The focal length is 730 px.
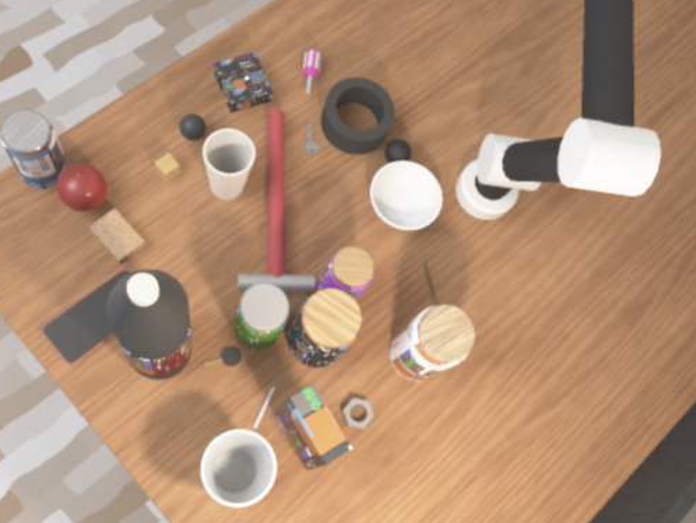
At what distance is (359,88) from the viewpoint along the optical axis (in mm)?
1151

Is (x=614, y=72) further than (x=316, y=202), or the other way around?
(x=316, y=202)

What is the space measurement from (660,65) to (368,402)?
83.1 centimetres

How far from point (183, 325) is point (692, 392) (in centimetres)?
81.3

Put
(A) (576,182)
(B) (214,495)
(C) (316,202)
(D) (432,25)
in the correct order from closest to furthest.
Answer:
(A) (576,182), (B) (214,495), (C) (316,202), (D) (432,25)

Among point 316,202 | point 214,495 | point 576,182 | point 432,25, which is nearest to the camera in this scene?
point 576,182

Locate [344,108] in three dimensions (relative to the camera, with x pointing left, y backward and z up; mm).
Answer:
(6, -1184, 247)

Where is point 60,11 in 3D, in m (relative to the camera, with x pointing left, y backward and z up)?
(0.718, -1.832, 0.623)

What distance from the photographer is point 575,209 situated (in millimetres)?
1208

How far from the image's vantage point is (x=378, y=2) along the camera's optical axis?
49.60 inches

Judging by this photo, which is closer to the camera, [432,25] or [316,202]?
[316,202]

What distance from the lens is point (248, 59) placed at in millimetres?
1143

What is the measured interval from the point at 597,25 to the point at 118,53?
1.32 meters

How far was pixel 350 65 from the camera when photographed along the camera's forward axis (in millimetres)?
1211

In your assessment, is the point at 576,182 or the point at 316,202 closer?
the point at 576,182

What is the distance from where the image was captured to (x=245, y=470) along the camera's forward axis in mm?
978

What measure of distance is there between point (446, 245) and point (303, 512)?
45.4 cm

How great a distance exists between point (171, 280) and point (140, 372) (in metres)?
0.24

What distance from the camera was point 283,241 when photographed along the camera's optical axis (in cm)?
107.1

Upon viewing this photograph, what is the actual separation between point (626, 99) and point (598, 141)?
0.265 feet

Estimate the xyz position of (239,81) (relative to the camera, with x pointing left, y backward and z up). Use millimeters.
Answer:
(167, -1129, 276)

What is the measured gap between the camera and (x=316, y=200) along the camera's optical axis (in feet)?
3.69

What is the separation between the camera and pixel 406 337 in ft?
3.23
